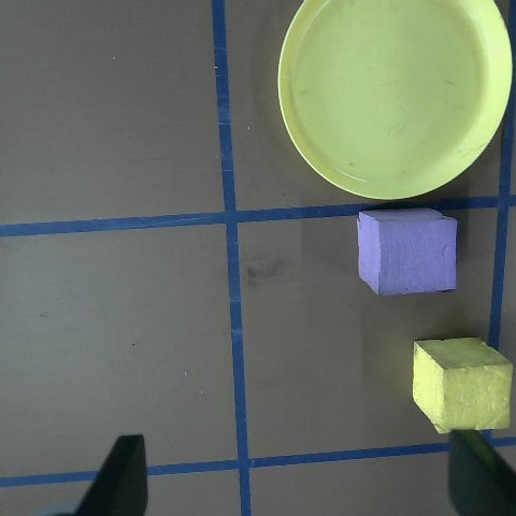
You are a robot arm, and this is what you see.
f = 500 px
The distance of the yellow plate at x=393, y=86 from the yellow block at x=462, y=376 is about 24 centimetres.
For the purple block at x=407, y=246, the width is 8 centimetres.
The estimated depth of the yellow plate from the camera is 40 centimetres.
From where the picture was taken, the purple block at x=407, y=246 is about 38 centimetres away.
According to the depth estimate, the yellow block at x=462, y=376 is 41 centimetres from the camera.
